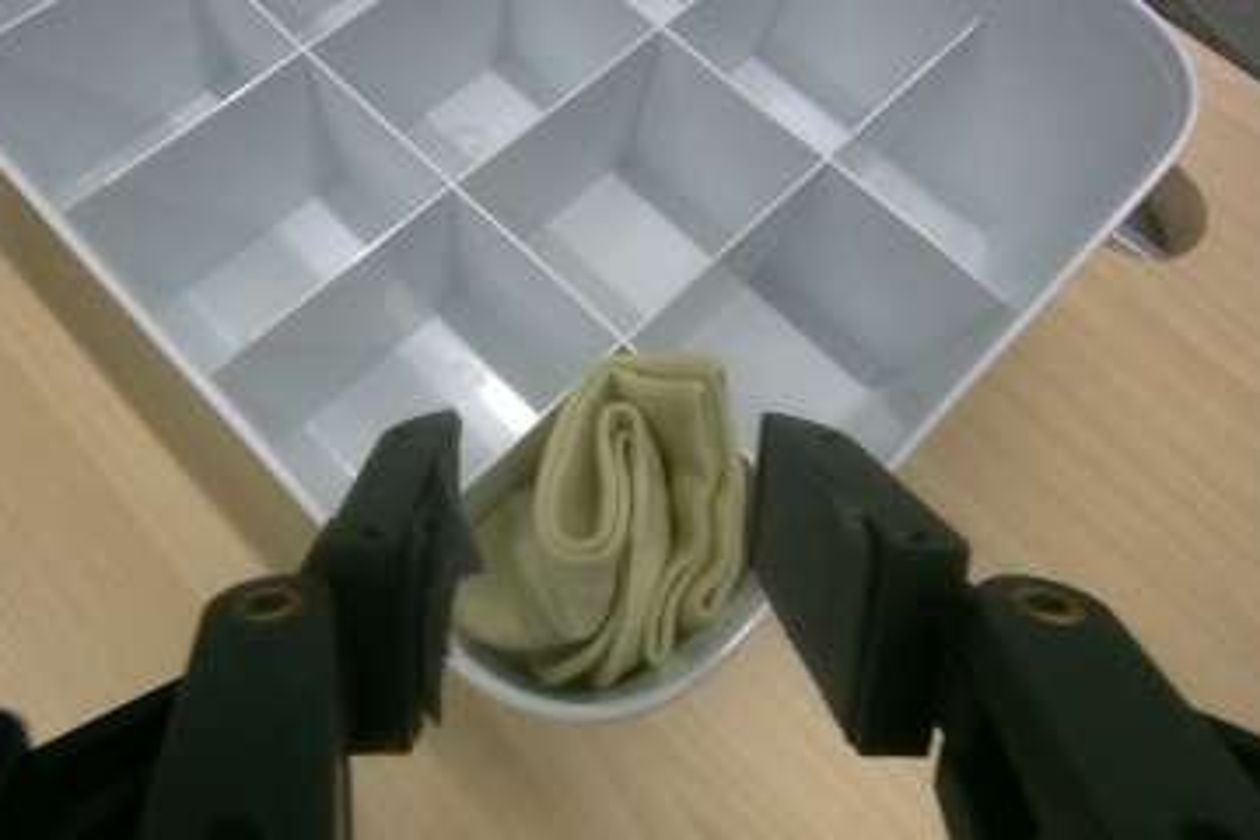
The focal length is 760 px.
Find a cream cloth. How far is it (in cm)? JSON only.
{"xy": [607, 544], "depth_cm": 15.1}
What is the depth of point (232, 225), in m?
0.239
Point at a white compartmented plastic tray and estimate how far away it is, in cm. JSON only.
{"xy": [432, 183], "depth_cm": 20.5}
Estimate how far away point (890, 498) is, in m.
0.078
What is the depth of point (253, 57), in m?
0.246
